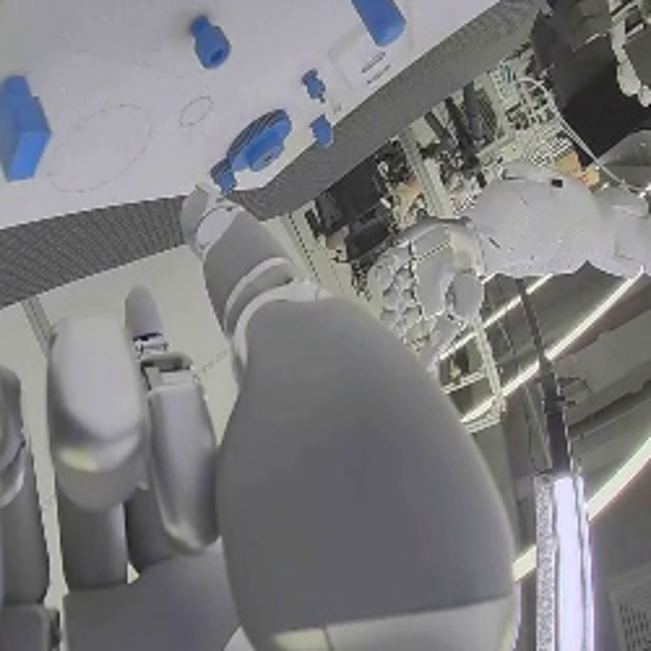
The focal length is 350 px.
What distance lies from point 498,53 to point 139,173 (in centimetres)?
64.0

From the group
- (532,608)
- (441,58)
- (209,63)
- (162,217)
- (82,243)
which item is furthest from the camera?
(532,608)

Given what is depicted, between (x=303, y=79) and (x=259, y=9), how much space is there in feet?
0.40

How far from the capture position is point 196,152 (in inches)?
9.68

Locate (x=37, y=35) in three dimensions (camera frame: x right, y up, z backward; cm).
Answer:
(-8.3, 7.5, -7.0)

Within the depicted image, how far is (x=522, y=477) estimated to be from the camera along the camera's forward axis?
242.9 centimetres

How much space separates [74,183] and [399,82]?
395mm

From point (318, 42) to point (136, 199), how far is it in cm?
16.8

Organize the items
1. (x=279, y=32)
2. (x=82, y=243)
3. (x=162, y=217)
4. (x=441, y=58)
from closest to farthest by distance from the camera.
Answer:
(x=279, y=32) → (x=82, y=243) → (x=162, y=217) → (x=441, y=58)

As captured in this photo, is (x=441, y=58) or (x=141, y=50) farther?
(x=441, y=58)

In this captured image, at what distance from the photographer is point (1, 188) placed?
0.379ft

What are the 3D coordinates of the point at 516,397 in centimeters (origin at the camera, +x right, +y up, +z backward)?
(160.9, -45.2, -275.1)

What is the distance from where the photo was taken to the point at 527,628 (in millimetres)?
1798

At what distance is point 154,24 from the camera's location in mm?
99

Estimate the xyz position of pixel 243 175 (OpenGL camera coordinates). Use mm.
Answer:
(-87, 134, -371)

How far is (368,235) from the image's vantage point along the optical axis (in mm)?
2172

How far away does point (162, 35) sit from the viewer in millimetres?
106

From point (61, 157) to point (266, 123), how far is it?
0.17 metres

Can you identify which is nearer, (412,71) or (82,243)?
(82,243)

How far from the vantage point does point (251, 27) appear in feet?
0.47

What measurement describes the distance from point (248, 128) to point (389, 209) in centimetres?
191.3

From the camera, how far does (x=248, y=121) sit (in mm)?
256

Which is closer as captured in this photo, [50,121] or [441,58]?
[50,121]
